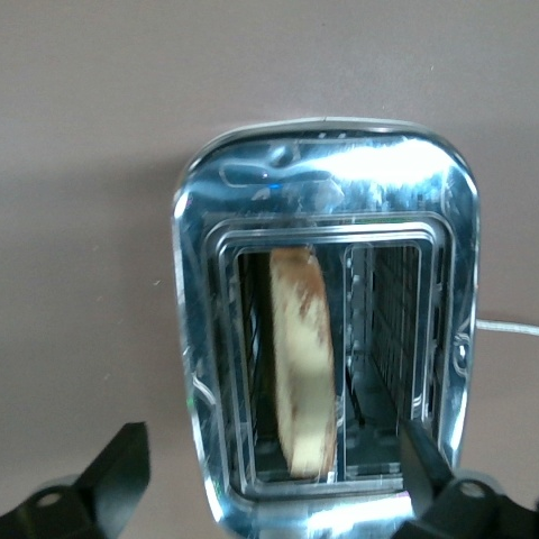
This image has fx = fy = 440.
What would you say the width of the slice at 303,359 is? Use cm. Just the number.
2.8
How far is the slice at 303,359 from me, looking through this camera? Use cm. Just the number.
19.3
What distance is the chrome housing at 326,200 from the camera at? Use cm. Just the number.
19.5
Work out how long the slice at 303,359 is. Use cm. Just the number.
11.1
